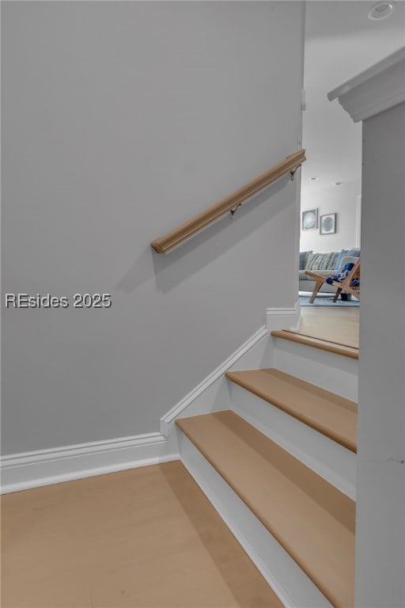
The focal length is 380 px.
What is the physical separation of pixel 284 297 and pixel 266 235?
363 millimetres

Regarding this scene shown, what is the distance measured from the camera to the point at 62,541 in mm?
1326

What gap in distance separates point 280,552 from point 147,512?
58 centimetres

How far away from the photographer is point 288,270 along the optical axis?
216 cm

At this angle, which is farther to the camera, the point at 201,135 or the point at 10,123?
the point at 201,135

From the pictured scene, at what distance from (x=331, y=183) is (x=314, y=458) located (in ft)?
25.1

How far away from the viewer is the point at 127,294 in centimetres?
179

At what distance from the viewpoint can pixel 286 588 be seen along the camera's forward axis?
109 cm

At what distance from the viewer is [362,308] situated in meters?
0.68

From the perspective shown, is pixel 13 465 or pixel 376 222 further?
pixel 13 465

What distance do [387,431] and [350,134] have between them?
5.45 metres

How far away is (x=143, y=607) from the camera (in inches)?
41.9

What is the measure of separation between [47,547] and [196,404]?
34.9 inches

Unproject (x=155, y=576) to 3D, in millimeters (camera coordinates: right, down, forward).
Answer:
(-146, 845, 1175)

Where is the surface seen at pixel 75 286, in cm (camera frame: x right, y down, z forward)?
(-57, -8, 170)

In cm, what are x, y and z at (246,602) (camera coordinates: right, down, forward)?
(13, 86, 109)

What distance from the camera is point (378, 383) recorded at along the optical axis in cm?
65

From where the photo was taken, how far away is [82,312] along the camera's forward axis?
1.72 m

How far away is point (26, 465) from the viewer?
165 cm

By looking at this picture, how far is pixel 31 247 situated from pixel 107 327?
1.57ft

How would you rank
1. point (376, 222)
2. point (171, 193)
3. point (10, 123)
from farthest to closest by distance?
point (171, 193)
point (10, 123)
point (376, 222)

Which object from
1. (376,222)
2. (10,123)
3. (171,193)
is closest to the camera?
(376,222)

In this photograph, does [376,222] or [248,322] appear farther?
[248,322]
